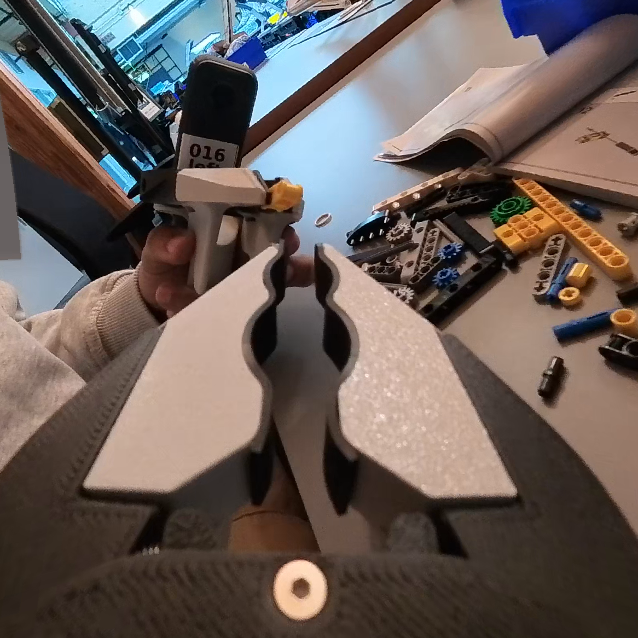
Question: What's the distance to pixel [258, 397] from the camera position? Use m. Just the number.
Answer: 0.080

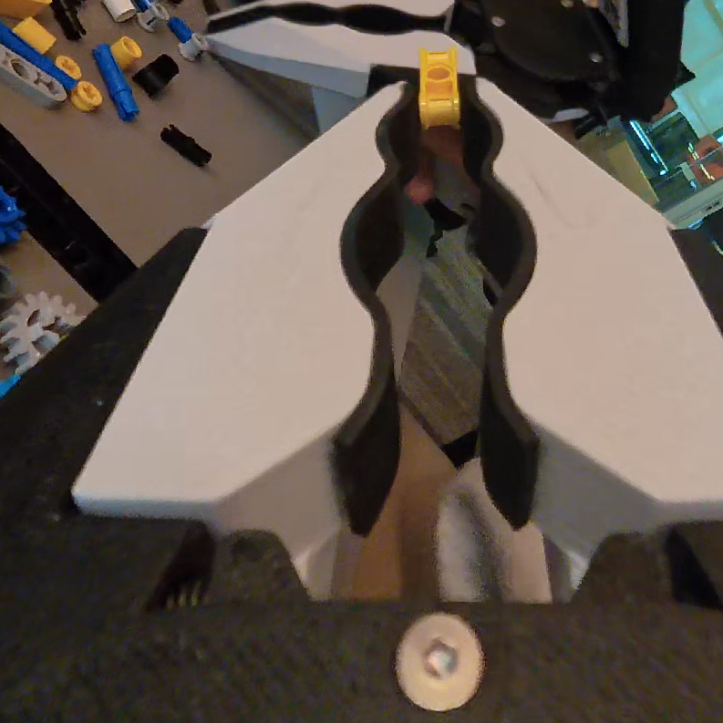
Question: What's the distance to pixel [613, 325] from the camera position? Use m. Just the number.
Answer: 0.081

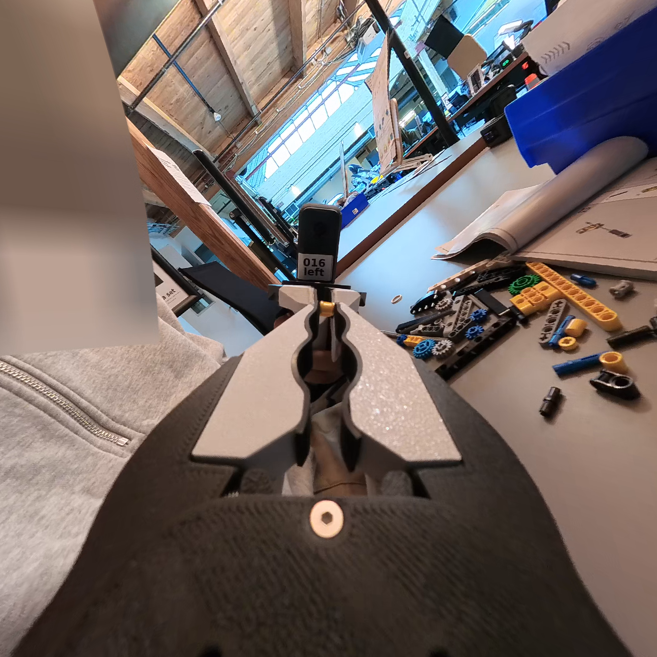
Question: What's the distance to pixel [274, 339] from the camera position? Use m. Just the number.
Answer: 0.103

